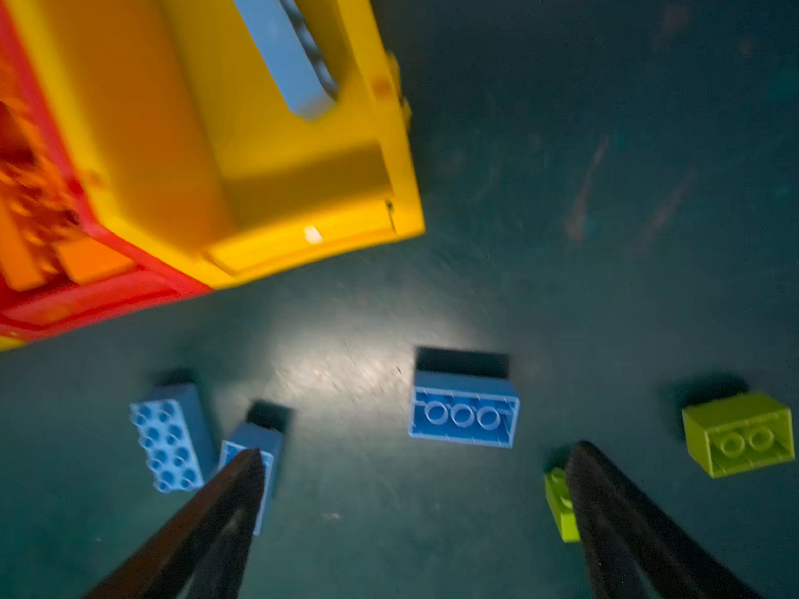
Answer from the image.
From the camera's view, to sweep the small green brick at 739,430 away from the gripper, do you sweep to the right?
yes
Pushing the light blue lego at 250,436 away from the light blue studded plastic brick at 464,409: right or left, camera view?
left
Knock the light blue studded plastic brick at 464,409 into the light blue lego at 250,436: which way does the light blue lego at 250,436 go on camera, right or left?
left
